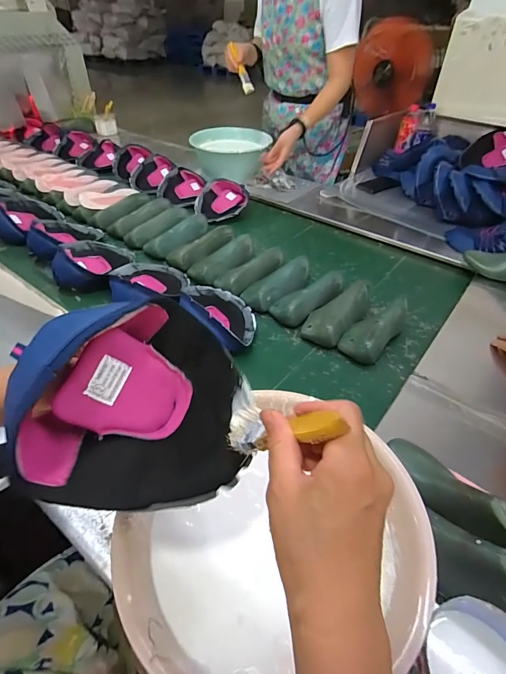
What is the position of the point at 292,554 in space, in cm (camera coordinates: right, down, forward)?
(2.2, 12.1, 20.4)

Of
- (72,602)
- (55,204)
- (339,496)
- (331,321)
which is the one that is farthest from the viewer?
(55,204)

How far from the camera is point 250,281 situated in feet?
2.995

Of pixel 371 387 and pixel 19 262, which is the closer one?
pixel 371 387

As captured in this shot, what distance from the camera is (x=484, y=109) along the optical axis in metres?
1.355

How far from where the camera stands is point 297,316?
806mm

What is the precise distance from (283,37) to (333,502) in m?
1.499

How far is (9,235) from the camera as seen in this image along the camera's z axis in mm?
1075

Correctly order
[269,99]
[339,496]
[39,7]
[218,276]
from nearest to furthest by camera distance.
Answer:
[339,496] < [218,276] < [269,99] < [39,7]

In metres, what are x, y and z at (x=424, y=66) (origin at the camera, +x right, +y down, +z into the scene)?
(0.974, -1.534, 2.092)

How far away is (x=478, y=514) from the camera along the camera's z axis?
16.91 inches

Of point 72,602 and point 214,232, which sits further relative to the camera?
point 214,232

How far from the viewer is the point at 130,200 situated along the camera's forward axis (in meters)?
1.196

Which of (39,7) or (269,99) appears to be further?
(39,7)

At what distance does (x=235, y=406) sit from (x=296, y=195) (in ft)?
3.858

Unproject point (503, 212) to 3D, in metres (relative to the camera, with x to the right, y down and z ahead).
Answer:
(0.756, -0.378, 1.114)

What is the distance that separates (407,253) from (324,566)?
1.053m

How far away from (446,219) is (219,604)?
3.959ft

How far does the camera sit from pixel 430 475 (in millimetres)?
494

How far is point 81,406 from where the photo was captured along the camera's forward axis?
0.277 meters

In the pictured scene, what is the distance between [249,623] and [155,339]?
28.6 centimetres

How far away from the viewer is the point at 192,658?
1.085ft

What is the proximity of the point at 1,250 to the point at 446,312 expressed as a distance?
1194 millimetres
